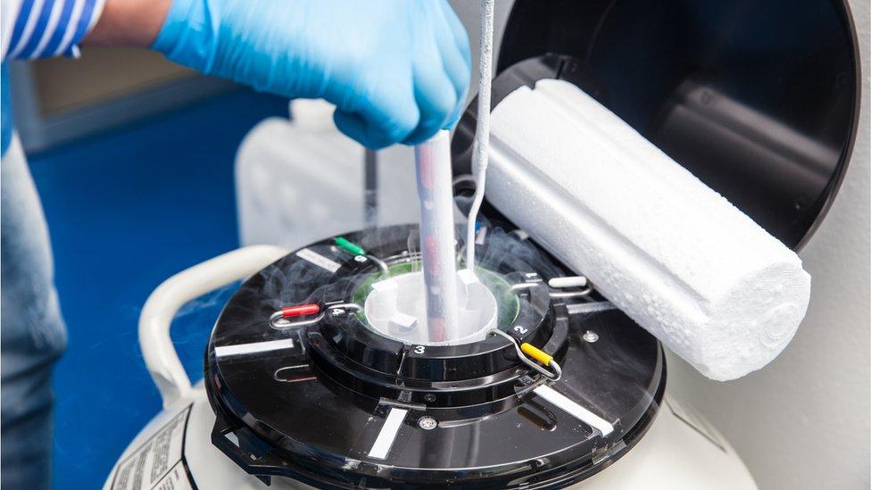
farther-by the white handle bar at <177, 299> vs the white marking stripe at <574, 409> - 13 centimeters
distance the white marking stripe at <574, 409> to the white foam stopper at <644, 230> - 14 centimeters
point <780, 413> vs the white label on tank at <387, 433> farther - point <780, 413>
camera-nearest of point <47, 342> and the white foam stopper at <644, 230> - the white foam stopper at <644, 230>
point <528, 76> distance to camera - 99 centimeters
